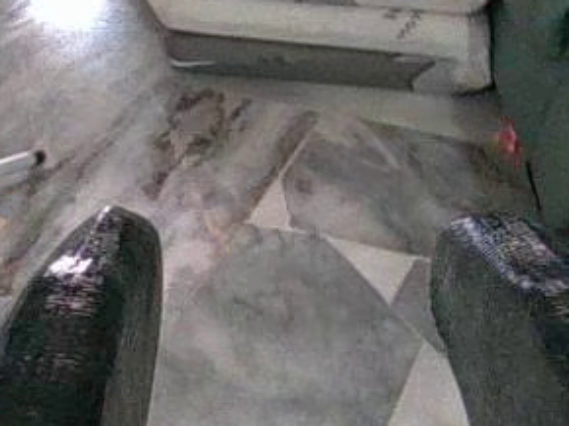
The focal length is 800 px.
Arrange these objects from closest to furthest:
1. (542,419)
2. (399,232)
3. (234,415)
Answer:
(542,419), (234,415), (399,232)

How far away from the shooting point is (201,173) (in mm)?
1278

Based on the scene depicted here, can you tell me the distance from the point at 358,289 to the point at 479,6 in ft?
1.868

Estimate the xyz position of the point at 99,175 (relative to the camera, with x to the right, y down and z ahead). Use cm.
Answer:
(-29.6, -5.9, 124.9)

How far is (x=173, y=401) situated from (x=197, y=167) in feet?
1.398

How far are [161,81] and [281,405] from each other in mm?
677

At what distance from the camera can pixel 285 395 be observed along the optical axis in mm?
1019

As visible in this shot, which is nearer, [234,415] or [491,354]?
[491,354]

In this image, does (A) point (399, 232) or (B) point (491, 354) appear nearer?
(B) point (491, 354)

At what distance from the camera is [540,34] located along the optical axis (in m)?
1.150

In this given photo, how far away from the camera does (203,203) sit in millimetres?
1234

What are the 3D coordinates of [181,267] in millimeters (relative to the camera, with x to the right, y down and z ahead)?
(-149, 78, 1139)

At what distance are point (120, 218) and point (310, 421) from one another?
94.1 cm

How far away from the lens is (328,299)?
3.710ft

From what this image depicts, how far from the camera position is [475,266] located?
0.089m

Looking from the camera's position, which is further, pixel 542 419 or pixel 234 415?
pixel 234 415

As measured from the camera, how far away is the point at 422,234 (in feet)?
4.062

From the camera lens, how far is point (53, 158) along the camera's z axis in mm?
1265

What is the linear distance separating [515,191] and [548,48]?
10.37 inches

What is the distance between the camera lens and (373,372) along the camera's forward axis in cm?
105.7

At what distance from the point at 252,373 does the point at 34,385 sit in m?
0.991

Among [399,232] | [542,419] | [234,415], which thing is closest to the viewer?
[542,419]

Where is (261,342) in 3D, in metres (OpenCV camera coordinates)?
(-0.032, 0.172, 1.068)
